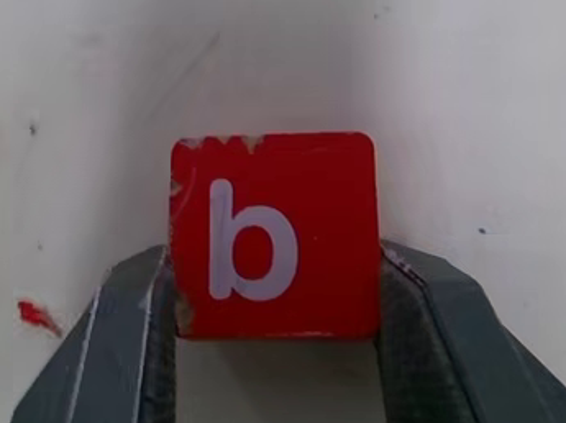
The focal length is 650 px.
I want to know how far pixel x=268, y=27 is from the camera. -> about 11.7 cm
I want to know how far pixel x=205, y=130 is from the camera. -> about 11.5 cm
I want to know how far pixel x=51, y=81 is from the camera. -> about 11.8 cm
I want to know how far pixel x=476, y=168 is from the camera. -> about 11.1 cm
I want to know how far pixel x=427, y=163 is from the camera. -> about 11.2 cm
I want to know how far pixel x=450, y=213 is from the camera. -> about 11.0 cm
